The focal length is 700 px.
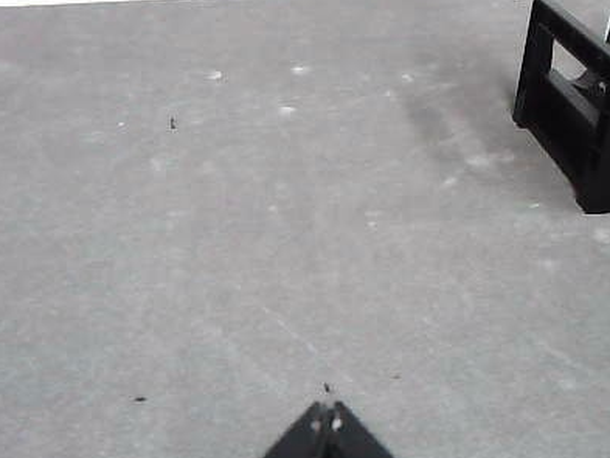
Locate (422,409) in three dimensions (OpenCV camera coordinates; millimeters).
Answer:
(44, 68, 259)

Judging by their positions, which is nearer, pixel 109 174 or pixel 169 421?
pixel 169 421

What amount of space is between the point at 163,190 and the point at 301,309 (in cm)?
13.0

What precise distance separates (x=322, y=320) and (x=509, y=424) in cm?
9.1

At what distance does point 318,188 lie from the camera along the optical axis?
39.5cm

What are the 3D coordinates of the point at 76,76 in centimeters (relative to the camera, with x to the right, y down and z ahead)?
(-16.7, -11.1, 53.5)

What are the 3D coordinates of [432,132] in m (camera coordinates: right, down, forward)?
(0.081, -0.061, 0.450)

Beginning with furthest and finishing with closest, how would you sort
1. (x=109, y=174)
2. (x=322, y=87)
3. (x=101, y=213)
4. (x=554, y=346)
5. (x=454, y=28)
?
(x=454, y=28), (x=322, y=87), (x=109, y=174), (x=101, y=213), (x=554, y=346)

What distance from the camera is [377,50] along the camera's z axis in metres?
0.572

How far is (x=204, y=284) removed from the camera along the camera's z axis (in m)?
0.325

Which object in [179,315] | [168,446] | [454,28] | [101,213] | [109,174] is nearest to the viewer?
[168,446]

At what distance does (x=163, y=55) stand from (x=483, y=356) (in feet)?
1.276

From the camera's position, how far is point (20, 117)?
47.7cm

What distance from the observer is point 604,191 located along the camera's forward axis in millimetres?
366

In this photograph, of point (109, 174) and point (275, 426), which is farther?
point (109, 174)

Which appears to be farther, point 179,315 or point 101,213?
point 101,213

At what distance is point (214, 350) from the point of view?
0.289 metres

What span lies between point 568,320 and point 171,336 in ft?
0.556

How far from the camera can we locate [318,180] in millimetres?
403

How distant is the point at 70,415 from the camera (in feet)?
0.858

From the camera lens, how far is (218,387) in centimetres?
27.1

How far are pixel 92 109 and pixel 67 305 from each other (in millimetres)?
209

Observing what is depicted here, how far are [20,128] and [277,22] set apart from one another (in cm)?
25.5
